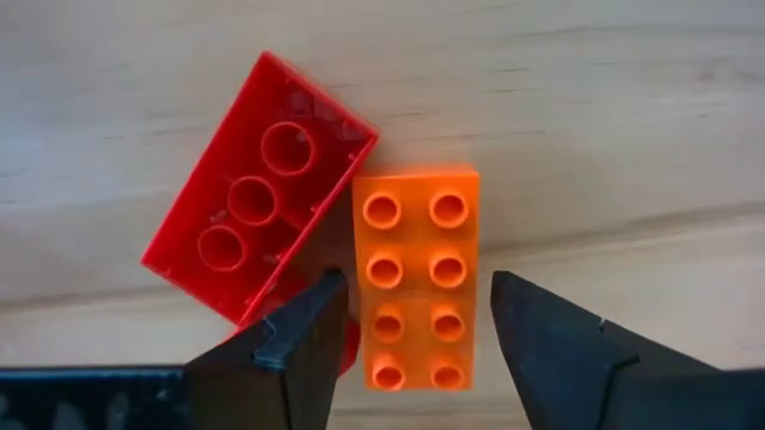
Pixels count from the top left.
Question: If the red block @ (285, 154) were spun around to face directly toward the orange block @ (415, 207), which side of the picture would it be facing, left or right?
Answer: right

Question: Going to the red block @ (285, 154) after the orange block @ (415, 207), would the gripper head left or right?
Answer: left

